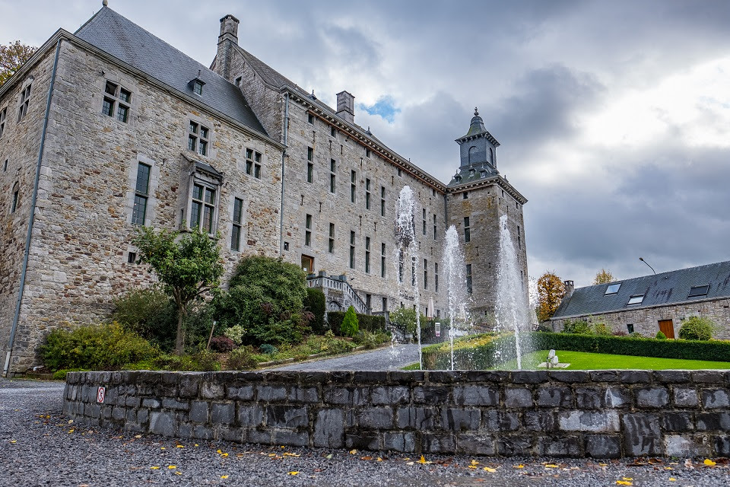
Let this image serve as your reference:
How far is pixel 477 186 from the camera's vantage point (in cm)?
3831

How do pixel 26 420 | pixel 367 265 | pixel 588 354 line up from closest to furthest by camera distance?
pixel 26 420, pixel 588 354, pixel 367 265

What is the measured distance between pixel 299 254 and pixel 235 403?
19777 mm

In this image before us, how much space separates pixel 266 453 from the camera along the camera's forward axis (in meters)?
5.03

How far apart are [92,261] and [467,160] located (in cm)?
3240

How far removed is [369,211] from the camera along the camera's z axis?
31.3m

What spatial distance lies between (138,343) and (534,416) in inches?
506

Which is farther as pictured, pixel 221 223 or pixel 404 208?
pixel 404 208

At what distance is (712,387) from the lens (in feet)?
14.6

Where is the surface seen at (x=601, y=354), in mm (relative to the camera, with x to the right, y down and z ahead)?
(9138, 4282, 19516)

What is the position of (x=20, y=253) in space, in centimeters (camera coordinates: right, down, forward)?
(-1056, 32, 1548)

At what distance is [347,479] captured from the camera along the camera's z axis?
13.7ft

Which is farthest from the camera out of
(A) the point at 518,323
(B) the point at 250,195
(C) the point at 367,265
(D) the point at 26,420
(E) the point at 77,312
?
(A) the point at 518,323

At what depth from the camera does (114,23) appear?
2097 centimetres

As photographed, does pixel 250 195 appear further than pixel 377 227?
No

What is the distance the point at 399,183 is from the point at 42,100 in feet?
72.6

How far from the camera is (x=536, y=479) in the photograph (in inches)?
161

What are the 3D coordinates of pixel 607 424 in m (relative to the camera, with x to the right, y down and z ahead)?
(2.18, 1.62, 4.54)

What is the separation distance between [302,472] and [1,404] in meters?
7.01

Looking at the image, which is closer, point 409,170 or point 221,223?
point 221,223

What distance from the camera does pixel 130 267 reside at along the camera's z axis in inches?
702

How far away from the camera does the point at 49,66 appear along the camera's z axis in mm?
17016

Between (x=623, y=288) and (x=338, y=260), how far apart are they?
20717mm
